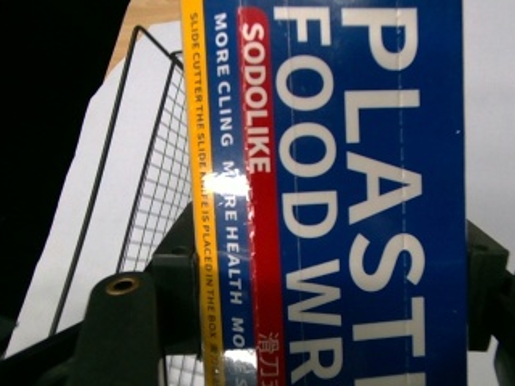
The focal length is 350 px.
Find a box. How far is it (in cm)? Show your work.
Location: (324, 79)
Edge pixels: (193, 195), (464, 190)
Size in the image = sqrt((464 - 193)^2 + (195 - 190)^2) = 271 px
Real size: about 5.3 cm
Distance = focal length * real size / size in the image = 350 * 5.3 / 271 = 6.8 cm
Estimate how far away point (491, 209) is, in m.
0.252
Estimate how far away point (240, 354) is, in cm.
7.0
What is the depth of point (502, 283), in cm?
7.4
